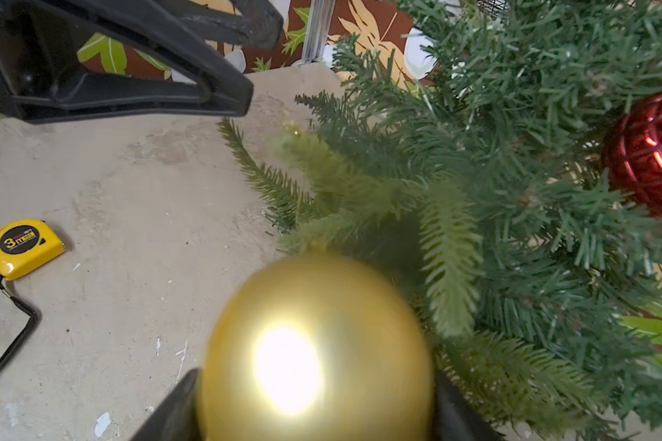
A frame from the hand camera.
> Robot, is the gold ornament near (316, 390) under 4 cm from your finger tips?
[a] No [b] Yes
[b] Yes
